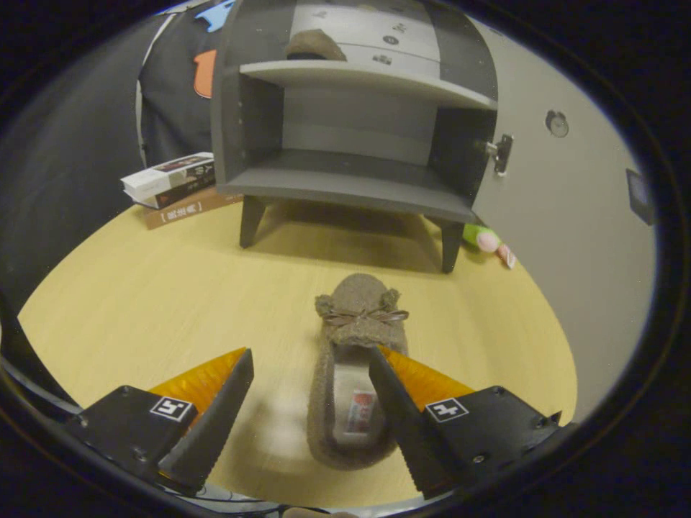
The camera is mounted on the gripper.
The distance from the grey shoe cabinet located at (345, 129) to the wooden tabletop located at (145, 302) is 55.1 cm.
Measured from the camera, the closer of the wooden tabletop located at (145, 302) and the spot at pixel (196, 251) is the wooden tabletop located at (145, 302).
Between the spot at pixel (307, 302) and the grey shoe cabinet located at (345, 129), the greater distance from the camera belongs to the grey shoe cabinet located at (345, 129).
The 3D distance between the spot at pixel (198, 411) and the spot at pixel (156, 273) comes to 32.1 cm.
